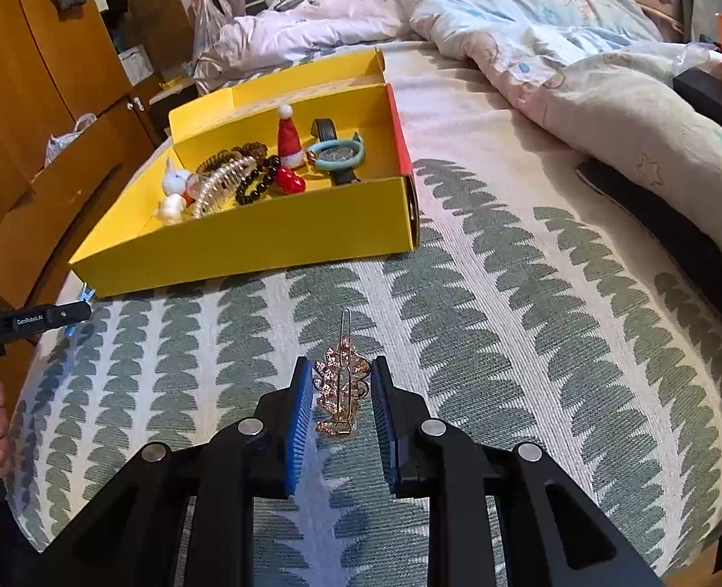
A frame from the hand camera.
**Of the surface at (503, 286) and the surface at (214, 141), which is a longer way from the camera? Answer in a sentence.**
I'd go with the surface at (214, 141).

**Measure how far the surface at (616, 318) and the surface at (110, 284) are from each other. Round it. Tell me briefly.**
Roughly 16 inches in a straight line.

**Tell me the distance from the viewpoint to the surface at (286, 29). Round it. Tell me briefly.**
Approximately 27 inches.

